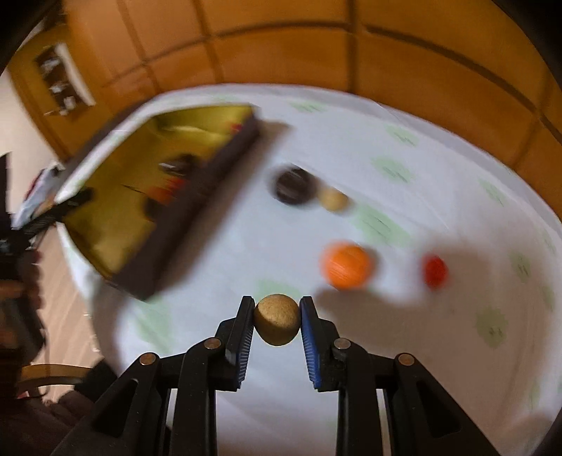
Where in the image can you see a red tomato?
(435, 270)

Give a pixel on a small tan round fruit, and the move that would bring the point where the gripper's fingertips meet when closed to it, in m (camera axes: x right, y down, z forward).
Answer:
(277,324), offset (-0.001, 0.005, -0.023)

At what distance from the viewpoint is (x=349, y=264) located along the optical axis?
0.158 meters

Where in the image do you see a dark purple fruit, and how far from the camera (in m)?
[293,185], 0.212 m

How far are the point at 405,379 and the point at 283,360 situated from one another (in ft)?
0.390

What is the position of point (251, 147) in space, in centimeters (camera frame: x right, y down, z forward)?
(-3.3, -12.8, 26.3)

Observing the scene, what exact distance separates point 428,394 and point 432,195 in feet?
0.814

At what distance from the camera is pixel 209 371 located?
65mm

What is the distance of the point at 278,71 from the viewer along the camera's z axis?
15.25 inches

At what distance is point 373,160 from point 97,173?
461 mm

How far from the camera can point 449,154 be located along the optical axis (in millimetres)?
244

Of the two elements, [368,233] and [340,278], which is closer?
[340,278]

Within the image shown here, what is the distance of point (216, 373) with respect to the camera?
67mm

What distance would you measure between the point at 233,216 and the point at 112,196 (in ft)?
0.845

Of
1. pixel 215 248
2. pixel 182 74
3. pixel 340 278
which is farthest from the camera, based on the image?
pixel 182 74

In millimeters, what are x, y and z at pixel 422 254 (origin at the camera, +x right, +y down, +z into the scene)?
(149, 10, 183)

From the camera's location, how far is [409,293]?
0.552 feet

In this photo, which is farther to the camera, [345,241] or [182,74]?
[182,74]

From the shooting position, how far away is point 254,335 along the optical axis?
0.169 metres

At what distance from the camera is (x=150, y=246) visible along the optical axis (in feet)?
0.542
